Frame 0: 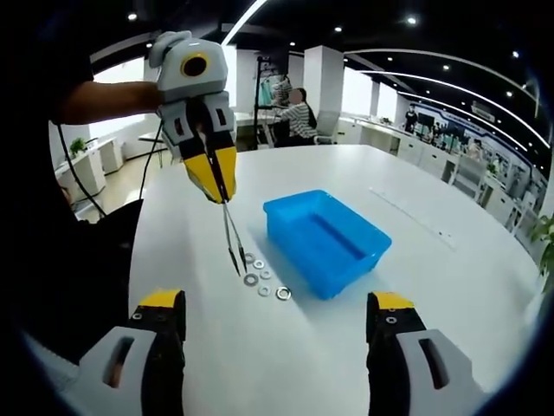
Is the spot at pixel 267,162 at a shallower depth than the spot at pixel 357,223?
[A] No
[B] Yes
[A]
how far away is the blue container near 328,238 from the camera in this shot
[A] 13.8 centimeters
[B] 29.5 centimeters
[B]
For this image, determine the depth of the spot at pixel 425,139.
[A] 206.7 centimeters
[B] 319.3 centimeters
[B]
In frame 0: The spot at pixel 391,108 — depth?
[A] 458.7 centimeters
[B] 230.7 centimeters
[A]
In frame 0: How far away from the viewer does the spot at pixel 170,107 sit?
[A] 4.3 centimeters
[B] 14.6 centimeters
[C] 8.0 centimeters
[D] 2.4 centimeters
[B]
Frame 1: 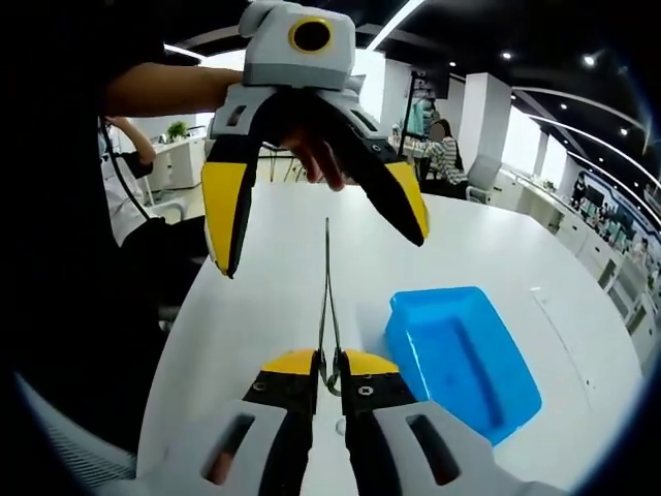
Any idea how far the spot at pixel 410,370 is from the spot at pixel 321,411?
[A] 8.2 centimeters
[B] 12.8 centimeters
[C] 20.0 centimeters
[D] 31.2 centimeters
[A]
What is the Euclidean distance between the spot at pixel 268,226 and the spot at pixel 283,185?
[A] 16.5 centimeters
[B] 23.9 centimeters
[B]
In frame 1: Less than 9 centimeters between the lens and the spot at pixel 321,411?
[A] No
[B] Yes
[A]
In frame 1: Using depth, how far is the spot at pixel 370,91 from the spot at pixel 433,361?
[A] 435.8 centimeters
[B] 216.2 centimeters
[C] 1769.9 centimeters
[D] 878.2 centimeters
[A]
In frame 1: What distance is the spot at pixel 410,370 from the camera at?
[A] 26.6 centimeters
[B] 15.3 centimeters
[B]
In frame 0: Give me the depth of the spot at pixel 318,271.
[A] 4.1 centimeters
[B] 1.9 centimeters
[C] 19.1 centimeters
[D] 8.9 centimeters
[C]
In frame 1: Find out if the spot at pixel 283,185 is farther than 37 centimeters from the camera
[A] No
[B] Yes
[B]
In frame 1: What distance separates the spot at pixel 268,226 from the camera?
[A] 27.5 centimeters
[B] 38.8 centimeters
[B]
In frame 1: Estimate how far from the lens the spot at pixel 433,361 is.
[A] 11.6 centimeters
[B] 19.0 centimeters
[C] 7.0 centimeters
[B]
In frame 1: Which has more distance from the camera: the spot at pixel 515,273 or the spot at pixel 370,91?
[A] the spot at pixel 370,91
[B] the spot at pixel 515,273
[A]
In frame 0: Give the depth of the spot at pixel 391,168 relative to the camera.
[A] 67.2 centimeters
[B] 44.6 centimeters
[A]
